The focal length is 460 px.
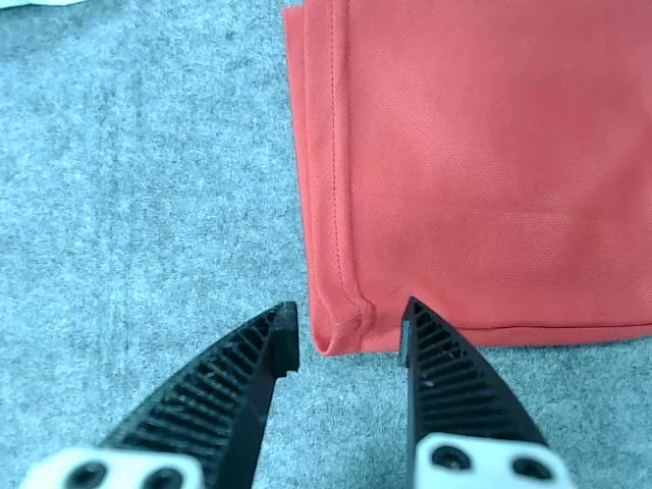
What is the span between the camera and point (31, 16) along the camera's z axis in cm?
20.1

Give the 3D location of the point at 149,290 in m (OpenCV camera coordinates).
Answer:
(-0.070, 0.022, 0.198)

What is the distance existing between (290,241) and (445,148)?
0.074m

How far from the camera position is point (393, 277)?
0.614 feet

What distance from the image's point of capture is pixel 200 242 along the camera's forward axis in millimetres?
197

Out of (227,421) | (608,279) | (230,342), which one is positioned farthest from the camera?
(608,279)

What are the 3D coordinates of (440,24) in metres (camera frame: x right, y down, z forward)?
(0.052, -0.087, 0.191)

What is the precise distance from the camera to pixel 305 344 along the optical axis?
19.4 cm

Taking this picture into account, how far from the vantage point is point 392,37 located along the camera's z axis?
0.191 meters

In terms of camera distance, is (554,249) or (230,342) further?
(554,249)

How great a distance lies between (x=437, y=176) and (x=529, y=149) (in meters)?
0.038

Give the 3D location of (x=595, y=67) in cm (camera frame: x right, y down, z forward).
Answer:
(11.4, -6.9, 18.8)

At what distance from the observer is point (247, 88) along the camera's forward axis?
0.198 m

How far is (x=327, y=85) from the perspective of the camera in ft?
0.623

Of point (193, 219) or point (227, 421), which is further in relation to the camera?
point (193, 219)

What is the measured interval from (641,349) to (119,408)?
216 millimetres

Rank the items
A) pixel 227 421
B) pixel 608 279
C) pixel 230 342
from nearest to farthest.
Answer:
pixel 227 421 → pixel 230 342 → pixel 608 279

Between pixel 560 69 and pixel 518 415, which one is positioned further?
pixel 560 69

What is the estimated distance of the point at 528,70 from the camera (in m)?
0.188

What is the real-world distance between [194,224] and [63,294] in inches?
2.49

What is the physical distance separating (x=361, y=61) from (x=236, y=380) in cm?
14.3

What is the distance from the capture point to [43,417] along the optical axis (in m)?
0.198

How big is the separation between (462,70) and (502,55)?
17mm
